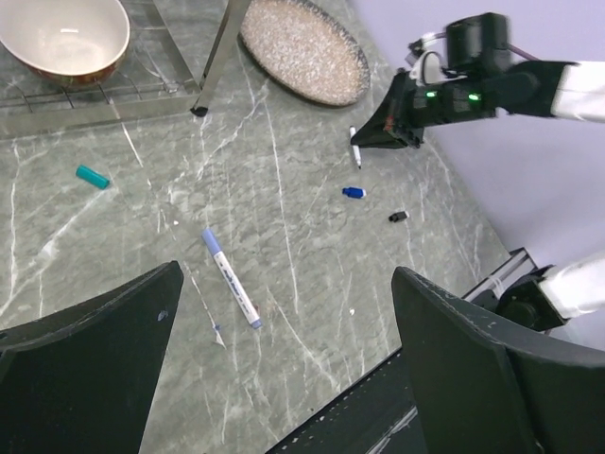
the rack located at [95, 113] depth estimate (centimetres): 39.6
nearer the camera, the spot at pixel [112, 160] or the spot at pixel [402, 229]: spot at pixel [112, 160]
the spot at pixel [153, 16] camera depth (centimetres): 52.9
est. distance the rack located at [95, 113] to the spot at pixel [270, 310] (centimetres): 29.0
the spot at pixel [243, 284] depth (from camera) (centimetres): 42.3
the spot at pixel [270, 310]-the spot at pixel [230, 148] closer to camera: spot at pixel [270, 310]
